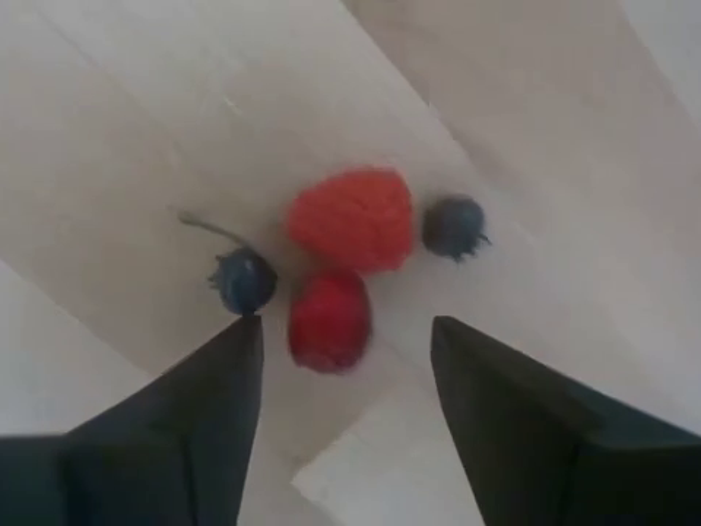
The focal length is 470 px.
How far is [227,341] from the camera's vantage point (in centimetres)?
8.6

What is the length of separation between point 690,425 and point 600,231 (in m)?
0.074

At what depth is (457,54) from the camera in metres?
0.109

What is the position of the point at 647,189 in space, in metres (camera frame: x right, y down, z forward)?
(0.076, -0.019, 0.128)

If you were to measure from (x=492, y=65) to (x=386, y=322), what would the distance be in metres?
0.066

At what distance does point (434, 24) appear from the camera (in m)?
0.107

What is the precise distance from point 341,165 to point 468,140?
3.1 cm

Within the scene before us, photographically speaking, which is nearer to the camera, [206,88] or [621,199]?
[206,88]

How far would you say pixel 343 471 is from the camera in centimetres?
13.3

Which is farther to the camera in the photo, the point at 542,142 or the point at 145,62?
the point at 542,142

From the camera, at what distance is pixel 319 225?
0.100 meters

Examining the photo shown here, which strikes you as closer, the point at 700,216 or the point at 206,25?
the point at 206,25

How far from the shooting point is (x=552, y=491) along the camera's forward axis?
0.063 meters

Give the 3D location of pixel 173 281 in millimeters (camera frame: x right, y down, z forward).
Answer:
(-42, 4, 110)

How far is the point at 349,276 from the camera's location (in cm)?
10.9

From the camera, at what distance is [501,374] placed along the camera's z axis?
7.5 cm

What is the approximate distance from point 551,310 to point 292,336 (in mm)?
72

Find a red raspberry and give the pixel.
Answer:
[352, 218]
